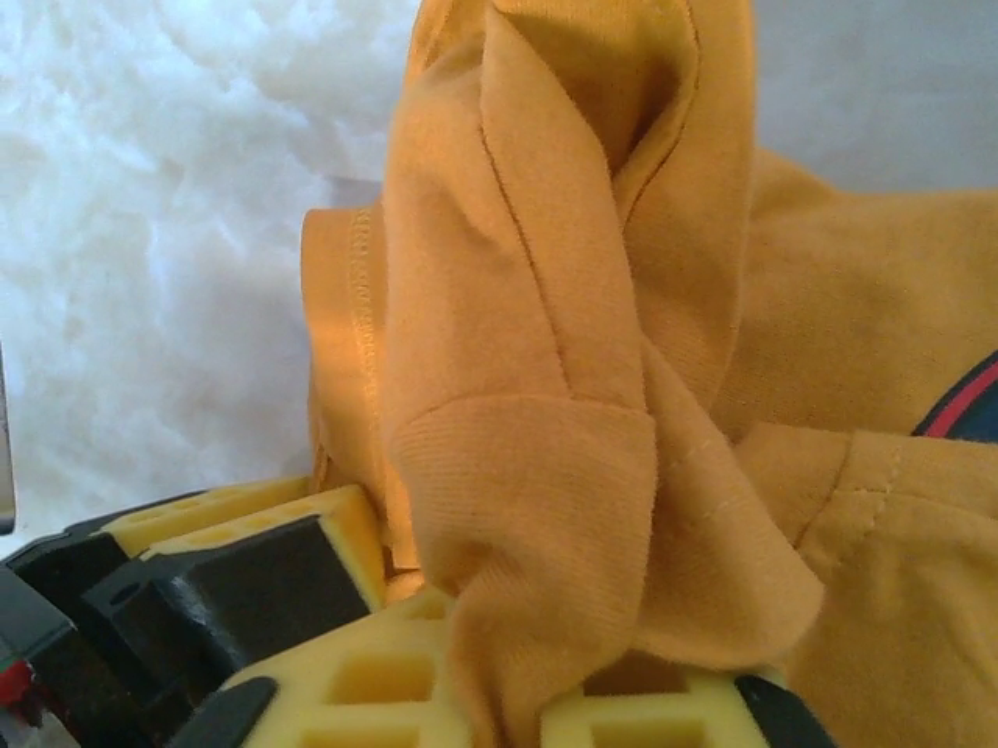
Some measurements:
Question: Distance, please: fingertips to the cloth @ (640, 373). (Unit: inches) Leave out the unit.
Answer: 1.8

